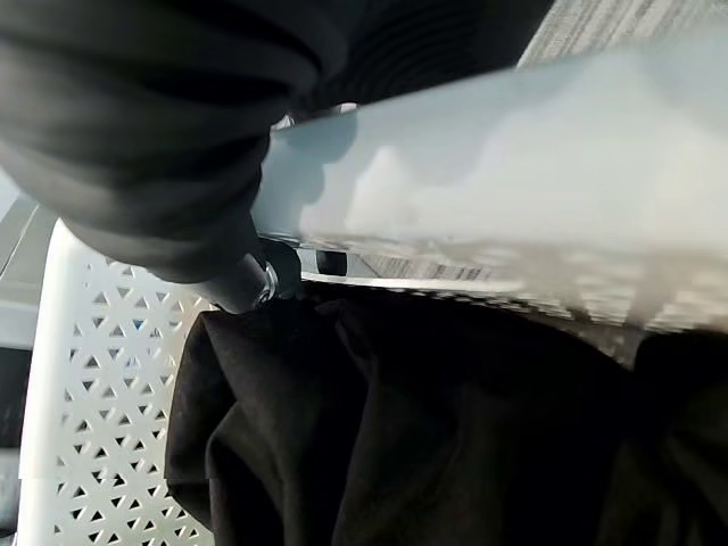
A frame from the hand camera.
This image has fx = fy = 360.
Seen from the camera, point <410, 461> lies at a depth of 4.0 inches.
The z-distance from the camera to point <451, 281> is 4.1 inches.
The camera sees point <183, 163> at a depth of 2.5 inches.
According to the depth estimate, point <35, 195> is 2.6 inches from the camera.
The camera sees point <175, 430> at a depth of 6.3 inches.
